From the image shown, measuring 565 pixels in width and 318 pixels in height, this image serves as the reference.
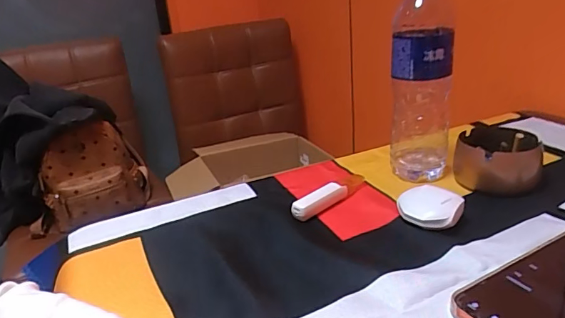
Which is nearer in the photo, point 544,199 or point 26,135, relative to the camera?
point 544,199

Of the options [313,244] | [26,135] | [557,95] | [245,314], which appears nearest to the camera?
[245,314]

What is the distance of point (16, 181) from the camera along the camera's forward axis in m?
1.032

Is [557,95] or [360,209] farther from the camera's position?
[557,95]

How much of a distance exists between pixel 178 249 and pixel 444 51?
0.335 metres

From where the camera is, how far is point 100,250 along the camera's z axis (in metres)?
0.441

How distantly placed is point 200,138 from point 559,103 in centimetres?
94.4

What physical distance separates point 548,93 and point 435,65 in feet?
1.734

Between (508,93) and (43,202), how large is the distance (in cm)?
105.5

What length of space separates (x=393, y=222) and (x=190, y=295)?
8.19 inches

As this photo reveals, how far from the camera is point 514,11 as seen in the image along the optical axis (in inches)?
30.48

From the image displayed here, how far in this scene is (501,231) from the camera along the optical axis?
419 mm

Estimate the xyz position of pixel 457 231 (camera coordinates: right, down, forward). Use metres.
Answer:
(0.161, 0.066, 0.417)

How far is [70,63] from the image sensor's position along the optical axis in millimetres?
1251

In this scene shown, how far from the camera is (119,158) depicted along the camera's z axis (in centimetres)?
108.5

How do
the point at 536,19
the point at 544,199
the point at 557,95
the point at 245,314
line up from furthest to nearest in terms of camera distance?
1. the point at 557,95
2. the point at 536,19
3. the point at 544,199
4. the point at 245,314

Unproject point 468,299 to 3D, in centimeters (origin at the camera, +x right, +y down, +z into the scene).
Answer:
(13.4, 10.1, 32.6)

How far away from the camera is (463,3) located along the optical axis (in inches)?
28.43

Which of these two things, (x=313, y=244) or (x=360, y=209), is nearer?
(x=313, y=244)

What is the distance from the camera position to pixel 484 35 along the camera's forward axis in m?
0.788

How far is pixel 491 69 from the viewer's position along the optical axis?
2.739 feet

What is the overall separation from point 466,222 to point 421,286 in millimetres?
105

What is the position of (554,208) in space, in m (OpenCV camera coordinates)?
(0.268, 0.048, 0.447)
